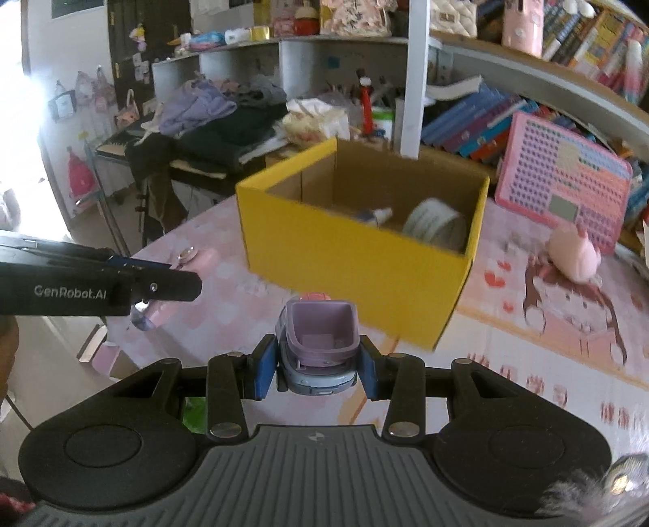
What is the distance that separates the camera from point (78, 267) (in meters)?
0.097

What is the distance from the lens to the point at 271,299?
33.8 cm

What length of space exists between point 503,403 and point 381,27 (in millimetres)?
703

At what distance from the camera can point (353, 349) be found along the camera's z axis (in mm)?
121

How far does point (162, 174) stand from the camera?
67.1 centimetres

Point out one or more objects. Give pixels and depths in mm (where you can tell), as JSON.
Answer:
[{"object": "toy truck", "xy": [319, 348]}, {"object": "tape roll", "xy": [436, 225], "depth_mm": 322}, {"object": "pink plush", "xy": [573, 255], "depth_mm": 323}, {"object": "small bottle", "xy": [375, 214], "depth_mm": 422}, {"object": "box", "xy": [357, 259], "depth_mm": 265}, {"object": "eraser", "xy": [194, 257], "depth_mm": 185}]

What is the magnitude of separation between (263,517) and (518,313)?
1.266 ft

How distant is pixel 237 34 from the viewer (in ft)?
2.449

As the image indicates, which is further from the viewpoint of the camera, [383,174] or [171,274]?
[383,174]

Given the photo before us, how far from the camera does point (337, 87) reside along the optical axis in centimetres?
79.0

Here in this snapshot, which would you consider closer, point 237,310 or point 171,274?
point 171,274

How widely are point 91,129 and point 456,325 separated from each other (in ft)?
8.690

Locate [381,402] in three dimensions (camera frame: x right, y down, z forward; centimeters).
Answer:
(5.9, 11.6, 24.3)

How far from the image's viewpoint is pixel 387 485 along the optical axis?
0.041 meters

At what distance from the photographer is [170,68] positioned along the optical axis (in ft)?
3.532

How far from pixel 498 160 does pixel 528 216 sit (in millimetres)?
157

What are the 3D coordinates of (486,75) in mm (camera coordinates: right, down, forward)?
(474, -531, 601)
